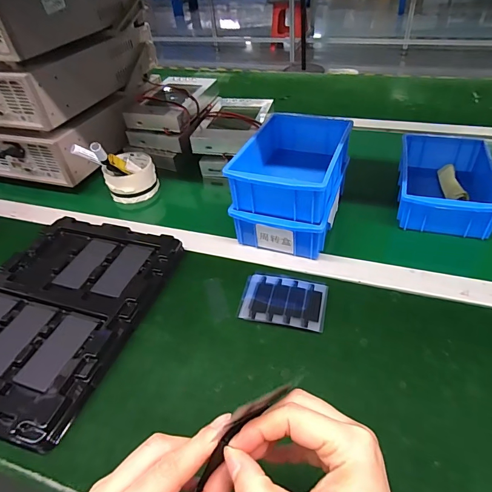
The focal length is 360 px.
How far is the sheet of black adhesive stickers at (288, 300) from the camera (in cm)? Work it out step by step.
Opposite edges: (242, 294), (325, 309)
Real size ≈ 10.3 cm
Size in the image = √((325 - 242)² + (309 - 294)²) = 84 px
Depth = focal length · real size / size in the image = 360 · 10.3 / 84 = 44.1 cm
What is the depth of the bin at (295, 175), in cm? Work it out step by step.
Opposite edges: (223, 169), (346, 168)
Real size ≈ 18.0 cm
Size in the image = √((346 - 223)² + (169 - 168)²) = 123 px
Depth = focal length · real size / size in the image = 360 · 18.0 / 123 = 52.7 cm
